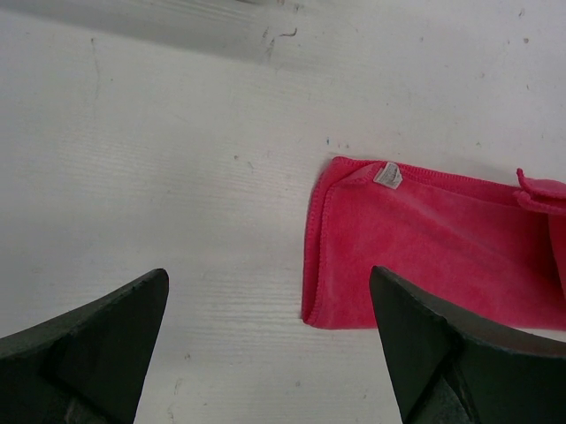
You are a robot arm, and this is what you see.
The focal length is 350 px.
Q: At what distance from the camera does the spot at pixel x=231, y=61 appear? (in centimetres) Number only.
A: 26.0
Q: What is the distance between the camera and the spot at pixel x=156, y=156? (in centimetres) Number only.
A: 24.6
Q: How far is the spot at pixel x=248, y=402 from where the picture was taken? (in centimetres) Number only.
A: 26.7
